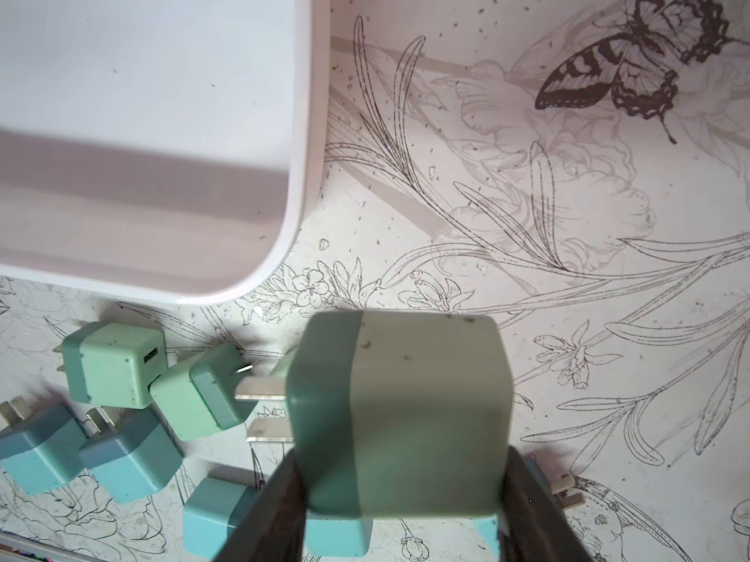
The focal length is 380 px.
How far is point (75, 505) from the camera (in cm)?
29.2
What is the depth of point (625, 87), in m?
0.175
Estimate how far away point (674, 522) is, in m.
0.236
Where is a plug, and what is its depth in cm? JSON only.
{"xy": [34, 449], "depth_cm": 24.3}
